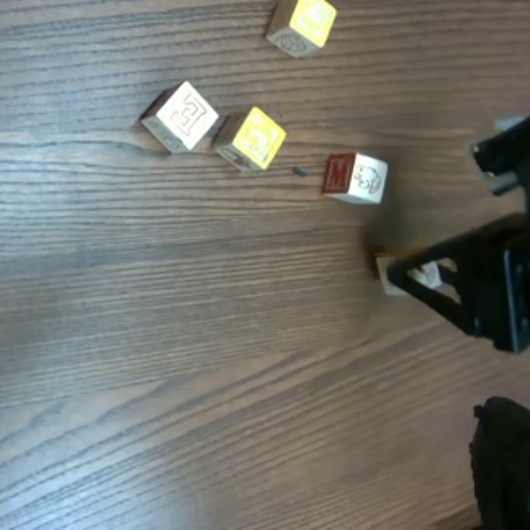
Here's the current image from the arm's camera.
The small wooden block at (249, 138) lies roughly 261mm from the fingertips.
